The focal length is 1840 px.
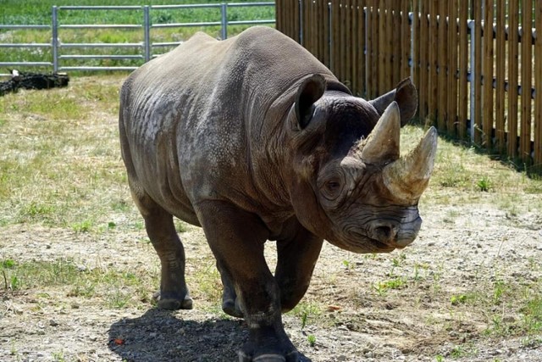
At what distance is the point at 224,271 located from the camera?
410 inches

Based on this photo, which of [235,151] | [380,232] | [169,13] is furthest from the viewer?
[169,13]

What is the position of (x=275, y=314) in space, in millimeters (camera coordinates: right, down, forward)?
(25, 727, 10040)

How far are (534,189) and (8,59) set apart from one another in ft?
79.2

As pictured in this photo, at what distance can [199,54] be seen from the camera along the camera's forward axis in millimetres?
11878

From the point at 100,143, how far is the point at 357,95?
6310 mm

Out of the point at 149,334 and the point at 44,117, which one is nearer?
the point at 149,334

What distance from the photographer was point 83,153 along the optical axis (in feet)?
76.8

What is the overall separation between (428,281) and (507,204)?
12.8 feet

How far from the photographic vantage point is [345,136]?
29.2 feet

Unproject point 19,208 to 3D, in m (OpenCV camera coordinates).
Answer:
(-2.43, 0.26, 17.72)

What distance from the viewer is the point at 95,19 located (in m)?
61.3

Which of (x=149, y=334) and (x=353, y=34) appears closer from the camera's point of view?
(x=149, y=334)

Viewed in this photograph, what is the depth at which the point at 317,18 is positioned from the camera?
1260 inches

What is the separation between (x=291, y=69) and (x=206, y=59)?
1508 mm

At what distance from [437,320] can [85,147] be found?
42.5 ft

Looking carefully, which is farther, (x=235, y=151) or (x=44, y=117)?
(x=44, y=117)

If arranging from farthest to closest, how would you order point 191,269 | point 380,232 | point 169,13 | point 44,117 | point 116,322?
point 169,13 > point 44,117 > point 191,269 > point 116,322 > point 380,232

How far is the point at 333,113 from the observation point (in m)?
9.02

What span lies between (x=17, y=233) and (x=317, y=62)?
652 cm

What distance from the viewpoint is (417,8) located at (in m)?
24.9

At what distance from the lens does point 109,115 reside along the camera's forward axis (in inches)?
1162

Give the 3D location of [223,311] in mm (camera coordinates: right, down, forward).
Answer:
(-311, 847, 11924)
